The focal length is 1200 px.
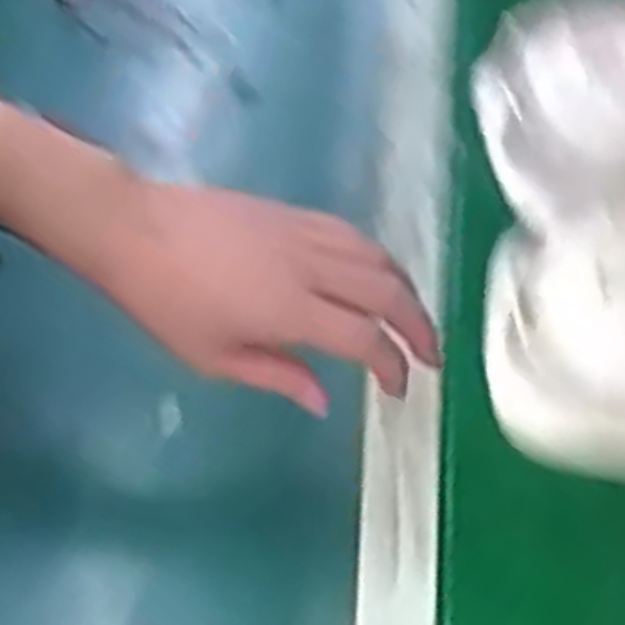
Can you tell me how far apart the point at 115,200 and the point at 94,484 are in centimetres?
19.6

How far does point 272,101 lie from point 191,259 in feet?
1.005

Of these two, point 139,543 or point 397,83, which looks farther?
point 397,83

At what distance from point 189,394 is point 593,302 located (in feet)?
0.712

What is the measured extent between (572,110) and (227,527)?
1.054 ft

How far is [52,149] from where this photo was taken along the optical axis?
491 millimetres

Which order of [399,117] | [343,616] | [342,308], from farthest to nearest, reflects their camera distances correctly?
[399,117], [343,616], [342,308]

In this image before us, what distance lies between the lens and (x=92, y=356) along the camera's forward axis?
636mm

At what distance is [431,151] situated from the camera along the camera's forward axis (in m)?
0.747

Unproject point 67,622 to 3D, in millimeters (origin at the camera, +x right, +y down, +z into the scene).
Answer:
(-125, 158, 609)

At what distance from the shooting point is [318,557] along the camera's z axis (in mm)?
603

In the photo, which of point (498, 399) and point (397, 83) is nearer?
point (498, 399)

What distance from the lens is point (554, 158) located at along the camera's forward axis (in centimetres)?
69.4

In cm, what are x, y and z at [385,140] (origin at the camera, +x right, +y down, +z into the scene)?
(4.5, -10.7, 75.3)

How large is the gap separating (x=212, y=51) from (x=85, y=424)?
11.05 inches

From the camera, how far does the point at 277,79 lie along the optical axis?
0.782 m

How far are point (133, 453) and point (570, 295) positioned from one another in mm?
244

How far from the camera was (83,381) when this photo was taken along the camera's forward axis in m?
0.635

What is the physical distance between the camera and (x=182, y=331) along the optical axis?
50.4 centimetres

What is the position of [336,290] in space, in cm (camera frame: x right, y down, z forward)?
(1.0, -0.9, 49.7)

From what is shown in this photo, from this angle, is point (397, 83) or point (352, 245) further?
point (397, 83)

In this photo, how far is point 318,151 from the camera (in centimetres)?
75.9

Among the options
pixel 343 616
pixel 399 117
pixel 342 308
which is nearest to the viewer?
pixel 342 308
